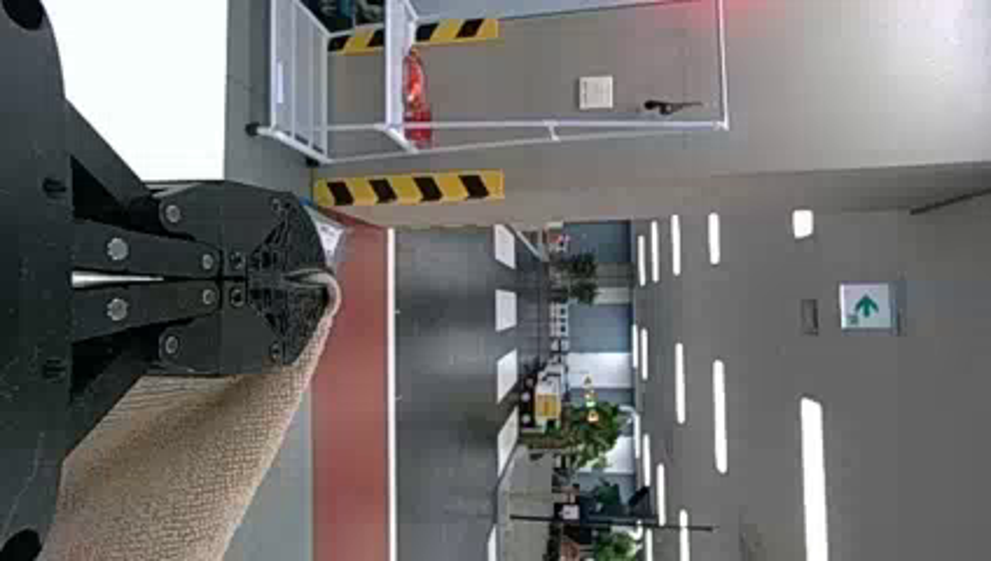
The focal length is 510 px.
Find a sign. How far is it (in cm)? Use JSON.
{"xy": [865, 298], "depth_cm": 254.4}
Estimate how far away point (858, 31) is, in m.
1.753
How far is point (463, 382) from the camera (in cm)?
478.0
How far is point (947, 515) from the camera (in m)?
2.260
